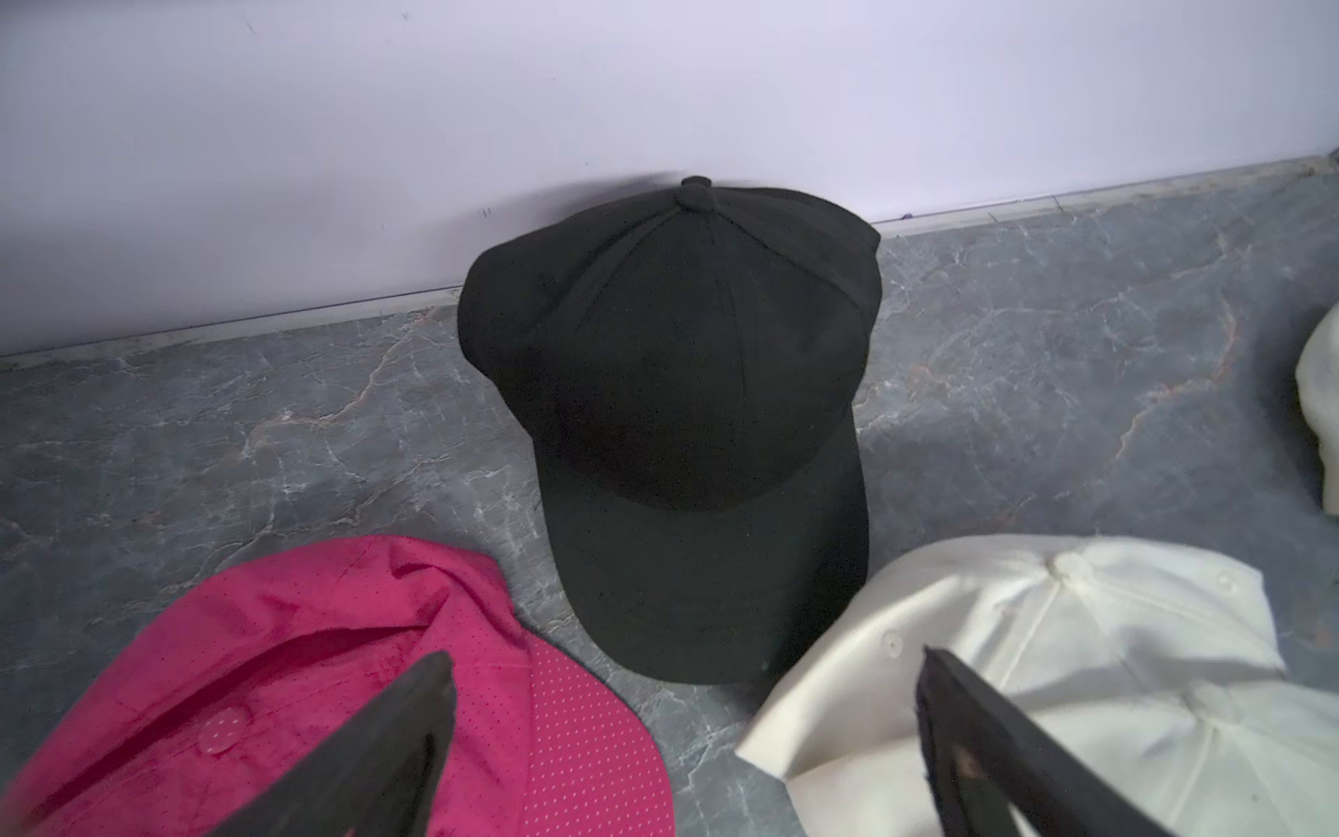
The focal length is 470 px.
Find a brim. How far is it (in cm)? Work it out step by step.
Pixel: (704, 597)
Endpoints: (559, 574), (868, 537)
Apparent size = √((868 - 559)² + (574 - 537)²) = 311 px
Real size ≈ 16.8 cm
Depth = focal length · real size / apparent size = 470 · 16.8 / 311 = 25.4 cm
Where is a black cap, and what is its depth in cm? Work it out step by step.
Pixel: (667, 326)
Endpoints: (651, 675), (675, 188)
Apparent size = √((675 - 651)² + (675 - 188)²) = 488 px
Real size ≈ 21.2 cm
Depth = focal length · real size / apparent size = 470 · 21.2 / 488 = 20.4 cm
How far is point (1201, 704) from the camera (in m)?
0.144
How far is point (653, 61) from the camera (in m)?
0.255
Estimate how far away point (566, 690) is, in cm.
24.2
